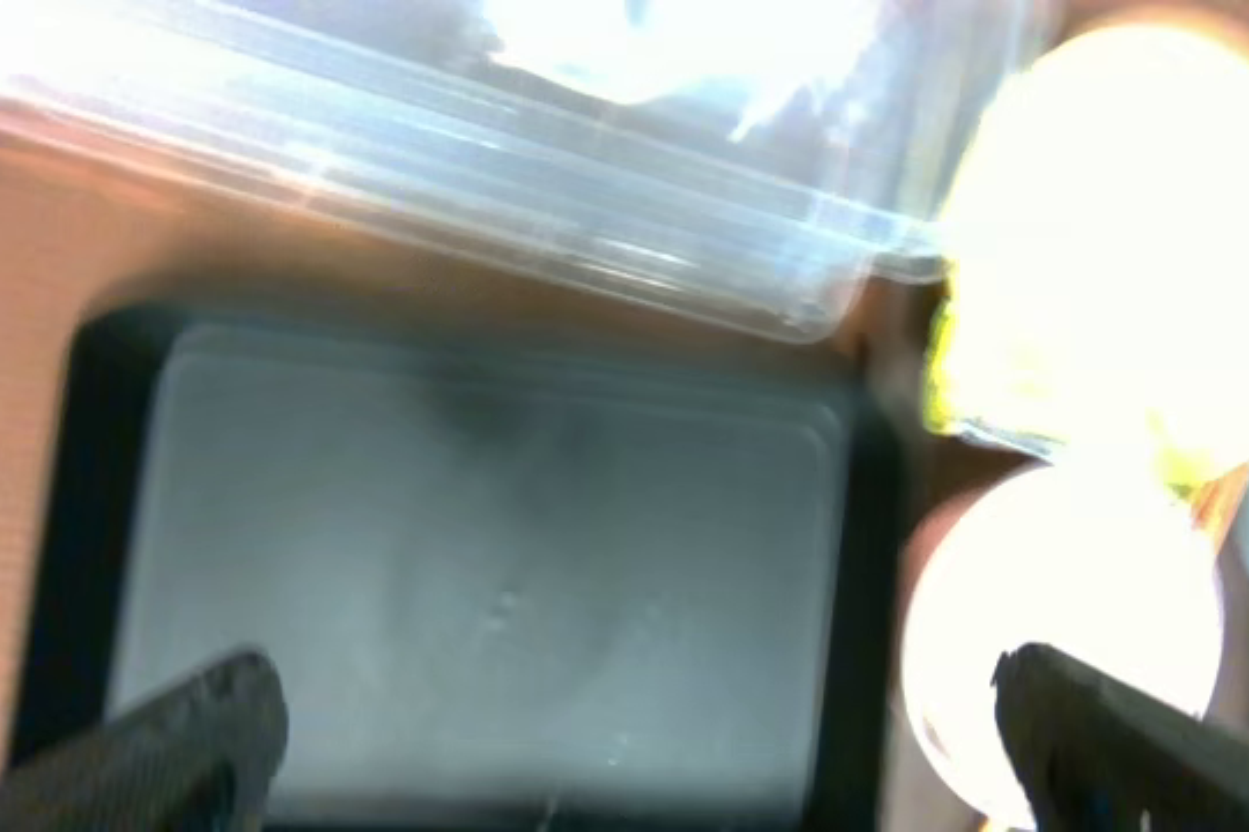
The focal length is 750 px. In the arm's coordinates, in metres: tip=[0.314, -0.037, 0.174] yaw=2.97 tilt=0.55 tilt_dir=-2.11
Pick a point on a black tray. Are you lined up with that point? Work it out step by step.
Black tray: at (542, 544)
Going straight down, the gripper lands at: (520, 537)
Offset right in the image ≈ 0.008 m
Offset up in the image ≈ -0.002 m
Image right, in the arm's axes = (cos(yaw), sin(yaw)) = (cos(2.97), sin(2.97)) = (-0.985, 0.171)
Image up, in the arm's axes = (-sin(yaw), cos(yaw)) = (-0.171, -0.985)
Move = offset right × image right + offset up × image up = 0.008 × (-0.985, 0.171) + (-0.002) × (-0.171, -0.985) = (-0.008, 0.003) m
New position = tip + move = (0.314, -0.037) + (-0.008, 0.003) = (0.306, -0.034) m
Distance to move = √((-0.008)² + 0.003²) = 0.009 m
Lined up (within 0.02 m)? 0.009 < 0.02, so yes
